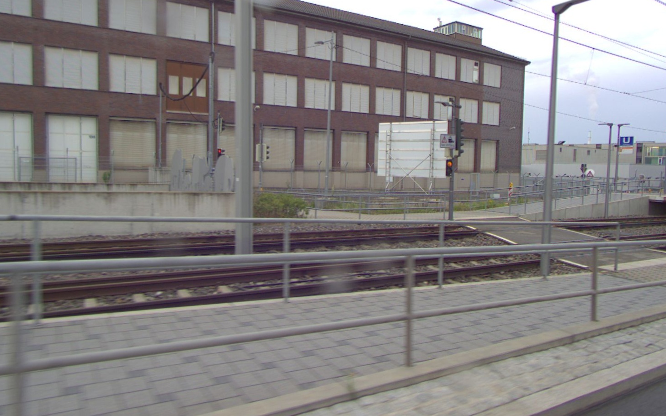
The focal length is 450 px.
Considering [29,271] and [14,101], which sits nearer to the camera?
[29,271]

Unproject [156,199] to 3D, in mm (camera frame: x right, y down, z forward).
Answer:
(-4816, -226, 11953)

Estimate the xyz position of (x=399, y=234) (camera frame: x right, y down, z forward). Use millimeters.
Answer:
(1856, 694, 12864)

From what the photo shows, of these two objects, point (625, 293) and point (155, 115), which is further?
point (155, 115)

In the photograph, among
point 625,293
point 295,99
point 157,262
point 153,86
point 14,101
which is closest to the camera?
point 625,293

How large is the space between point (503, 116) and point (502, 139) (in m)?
2.79

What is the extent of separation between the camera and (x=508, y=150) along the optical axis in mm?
58113

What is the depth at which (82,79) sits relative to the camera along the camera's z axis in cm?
3043

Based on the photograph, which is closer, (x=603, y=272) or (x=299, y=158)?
(x=603, y=272)

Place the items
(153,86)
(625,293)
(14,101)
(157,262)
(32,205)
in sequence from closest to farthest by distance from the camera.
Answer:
(625,293) < (157,262) < (32,205) < (14,101) < (153,86)

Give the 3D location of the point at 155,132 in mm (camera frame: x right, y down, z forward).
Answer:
(-13664, -5574, 33406)

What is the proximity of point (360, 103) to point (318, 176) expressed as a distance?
26.9ft

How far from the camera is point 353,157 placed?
4430 centimetres

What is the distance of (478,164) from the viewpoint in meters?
55.4

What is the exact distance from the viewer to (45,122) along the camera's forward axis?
29709 mm

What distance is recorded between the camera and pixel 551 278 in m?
7.48

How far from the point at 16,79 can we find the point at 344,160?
27.4 m

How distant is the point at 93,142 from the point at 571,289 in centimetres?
3283

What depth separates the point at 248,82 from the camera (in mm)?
8755

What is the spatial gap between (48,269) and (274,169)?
106 feet

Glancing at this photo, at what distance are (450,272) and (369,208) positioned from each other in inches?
420

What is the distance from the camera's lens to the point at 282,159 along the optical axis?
39982mm

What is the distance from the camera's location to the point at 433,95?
49535mm
